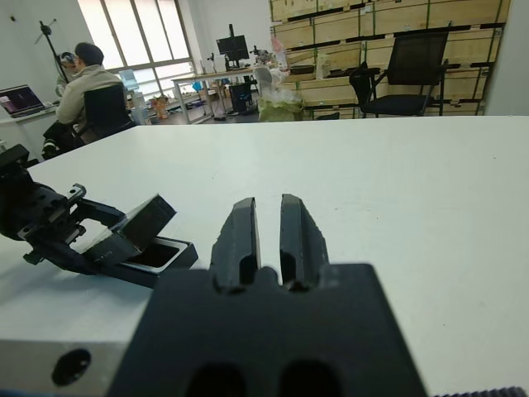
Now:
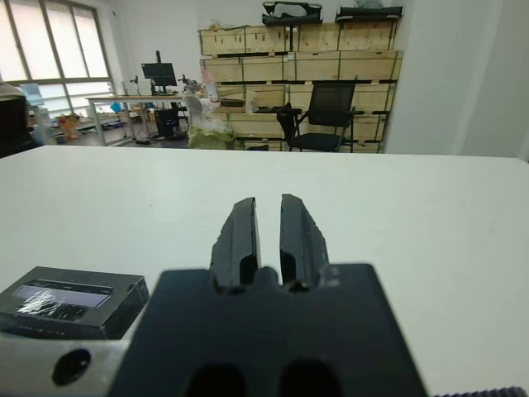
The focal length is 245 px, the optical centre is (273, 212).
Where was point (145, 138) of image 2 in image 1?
[222, 114]
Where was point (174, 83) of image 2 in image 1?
[247, 56]
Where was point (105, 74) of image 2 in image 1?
[186, 55]
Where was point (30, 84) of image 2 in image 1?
[126, 71]
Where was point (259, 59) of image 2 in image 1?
[332, 16]
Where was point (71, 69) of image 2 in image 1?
[158, 52]
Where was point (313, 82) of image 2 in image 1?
[395, 34]
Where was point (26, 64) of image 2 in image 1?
[122, 52]
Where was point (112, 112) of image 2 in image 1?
[194, 92]
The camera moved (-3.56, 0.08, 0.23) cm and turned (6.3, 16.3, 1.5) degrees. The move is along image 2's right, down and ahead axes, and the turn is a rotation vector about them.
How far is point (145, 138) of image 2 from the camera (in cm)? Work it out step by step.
Match in image 1: (222, 114)
Lens distortion: small
Corrected for the turn = (222, 114) rotated by (-6.3, -16.3, -1.5) degrees = (144, 138)
Parallax in x = 144 − 145 = -1 px, too small to triangulate
Depth ≈ 372.7 cm
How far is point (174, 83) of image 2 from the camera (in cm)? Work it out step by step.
Match in image 1: (247, 56)
Lens distortion: small
Corrected for the turn = (247, 56) rotated by (-6.3, -16.3, -1.5) degrees = (172, 83)
Parallax in x = 172 − 174 = -2 px, too small to triangulate
Depth ≈ 356.7 cm
